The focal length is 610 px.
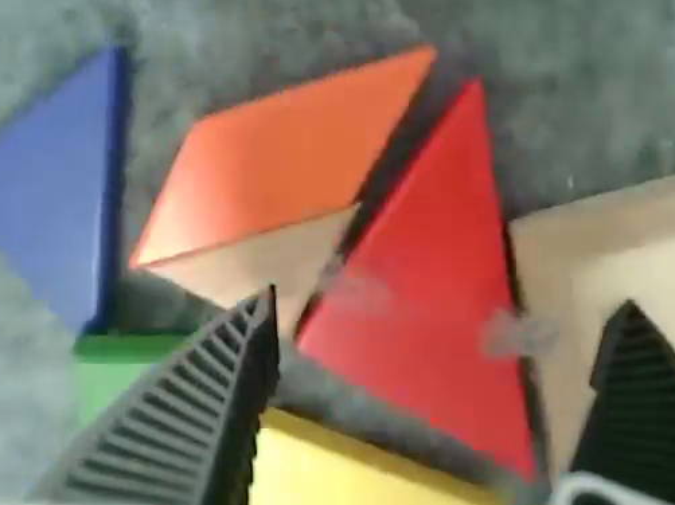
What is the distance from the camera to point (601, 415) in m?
0.091

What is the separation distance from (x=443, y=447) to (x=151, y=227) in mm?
92

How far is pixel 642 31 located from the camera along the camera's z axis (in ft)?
0.401

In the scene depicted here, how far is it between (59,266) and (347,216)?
2.43 inches

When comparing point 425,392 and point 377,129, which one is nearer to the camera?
point 377,129

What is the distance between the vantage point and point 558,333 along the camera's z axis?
0.445 feet

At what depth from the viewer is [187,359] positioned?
0.332ft

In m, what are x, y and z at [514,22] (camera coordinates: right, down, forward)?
(0.036, -0.047, 0.121)

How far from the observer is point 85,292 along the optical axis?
13.2 centimetres

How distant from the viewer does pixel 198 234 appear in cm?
12.6

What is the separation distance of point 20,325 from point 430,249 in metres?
0.097

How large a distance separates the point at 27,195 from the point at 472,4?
0.319 ft

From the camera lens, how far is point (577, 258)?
130 millimetres

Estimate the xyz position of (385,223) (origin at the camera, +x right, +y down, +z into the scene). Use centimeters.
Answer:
(1.0, -0.6, 12.6)

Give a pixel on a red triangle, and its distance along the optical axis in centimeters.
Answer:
[432,282], 13.1 centimeters

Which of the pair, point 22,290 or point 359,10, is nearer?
point 359,10

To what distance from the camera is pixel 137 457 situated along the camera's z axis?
0.276ft
